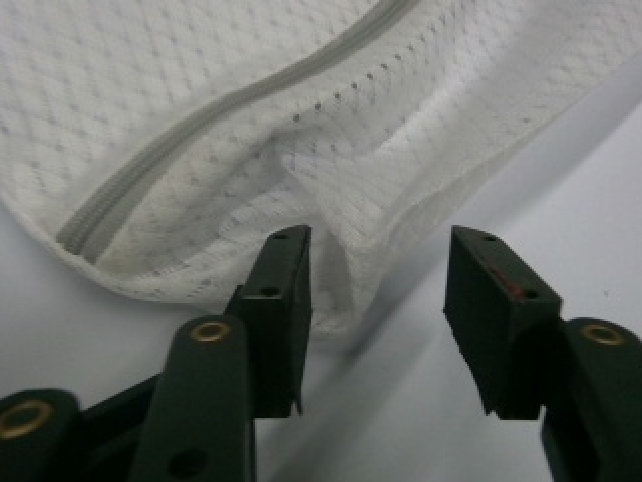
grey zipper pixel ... (203,115)
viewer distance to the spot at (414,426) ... 0.121 m
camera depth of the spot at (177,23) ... 0.152 m
